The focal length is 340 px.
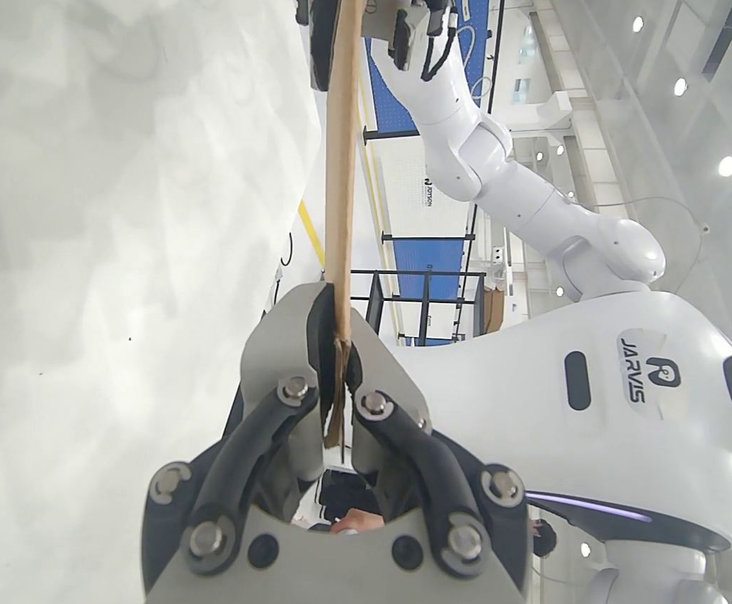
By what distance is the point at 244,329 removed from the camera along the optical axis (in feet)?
1.421

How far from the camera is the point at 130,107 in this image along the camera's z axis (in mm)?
242

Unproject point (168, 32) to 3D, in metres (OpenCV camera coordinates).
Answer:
(-0.170, -0.233, 0.273)

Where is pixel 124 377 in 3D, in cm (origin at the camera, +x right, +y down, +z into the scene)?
(-19.1, 5.9, 24.8)

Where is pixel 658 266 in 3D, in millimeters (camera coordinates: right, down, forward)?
(420, -51, 500)

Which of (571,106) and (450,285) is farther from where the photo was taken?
(571,106)

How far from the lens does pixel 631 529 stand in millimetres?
344

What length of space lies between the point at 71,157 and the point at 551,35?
679.1 centimetres

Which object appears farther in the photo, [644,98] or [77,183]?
[644,98]

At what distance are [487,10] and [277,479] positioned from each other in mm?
3108

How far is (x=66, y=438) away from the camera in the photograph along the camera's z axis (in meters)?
0.199

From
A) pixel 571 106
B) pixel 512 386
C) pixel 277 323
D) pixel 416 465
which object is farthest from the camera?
pixel 571 106

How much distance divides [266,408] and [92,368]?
0.220m

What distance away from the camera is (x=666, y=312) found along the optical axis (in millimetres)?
407

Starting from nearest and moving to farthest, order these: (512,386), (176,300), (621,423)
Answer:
(176,300) < (621,423) < (512,386)

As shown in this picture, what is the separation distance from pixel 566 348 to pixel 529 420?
9.8 centimetres

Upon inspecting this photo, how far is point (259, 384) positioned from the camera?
93 millimetres

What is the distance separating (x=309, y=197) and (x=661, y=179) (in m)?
4.191

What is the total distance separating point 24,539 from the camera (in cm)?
16.8

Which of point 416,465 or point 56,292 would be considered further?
point 56,292

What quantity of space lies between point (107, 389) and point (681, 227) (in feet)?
16.590

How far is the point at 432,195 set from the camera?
376.8cm

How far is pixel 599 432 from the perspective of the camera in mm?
355
